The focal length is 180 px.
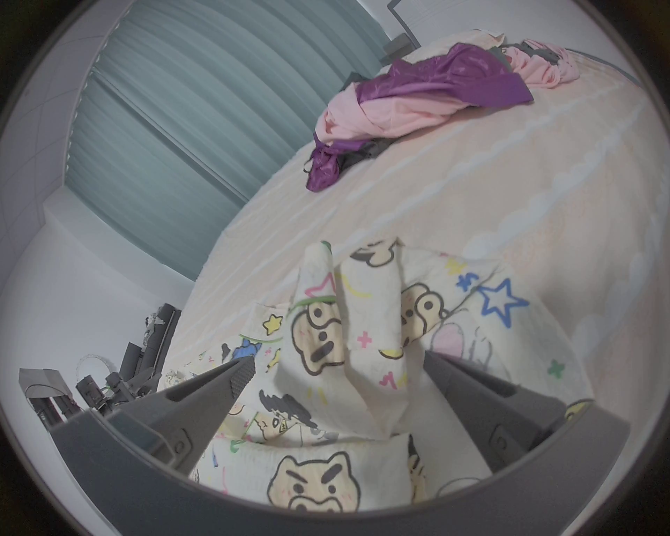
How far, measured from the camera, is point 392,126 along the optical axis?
20.1cm

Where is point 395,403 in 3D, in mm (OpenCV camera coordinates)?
(30, 66, 74)

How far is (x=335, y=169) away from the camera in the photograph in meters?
0.278

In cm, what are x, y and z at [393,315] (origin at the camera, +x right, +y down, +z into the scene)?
(3.0, 2.4, 8.8)

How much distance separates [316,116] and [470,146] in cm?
139.9

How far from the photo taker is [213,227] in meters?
1.611

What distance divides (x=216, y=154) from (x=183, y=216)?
0.766 meters

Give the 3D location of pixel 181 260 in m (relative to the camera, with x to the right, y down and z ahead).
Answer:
(-1.886, -0.109, 1.823)

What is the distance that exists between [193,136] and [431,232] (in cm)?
181.1

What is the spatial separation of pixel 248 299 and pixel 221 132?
1544 mm

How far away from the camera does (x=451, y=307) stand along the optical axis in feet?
0.287

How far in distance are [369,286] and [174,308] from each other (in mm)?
2690

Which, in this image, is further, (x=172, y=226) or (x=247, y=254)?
(x=172, y=226)

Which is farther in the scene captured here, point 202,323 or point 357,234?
point 202,323

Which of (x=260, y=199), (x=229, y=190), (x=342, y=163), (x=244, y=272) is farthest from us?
(x=229, y=190)

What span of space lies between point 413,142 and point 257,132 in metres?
1.430

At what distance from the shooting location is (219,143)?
1.105 meters

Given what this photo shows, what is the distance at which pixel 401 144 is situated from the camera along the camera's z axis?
0.726 feet

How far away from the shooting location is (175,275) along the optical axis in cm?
193.0

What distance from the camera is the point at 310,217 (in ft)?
0.895

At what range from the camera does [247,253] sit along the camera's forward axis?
1.345ft

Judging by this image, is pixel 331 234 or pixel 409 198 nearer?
pixel 409 198

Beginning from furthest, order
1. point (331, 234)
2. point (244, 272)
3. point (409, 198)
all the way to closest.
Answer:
1. point (244, 272)
2. point (331, 234)
3. point (409, 198)
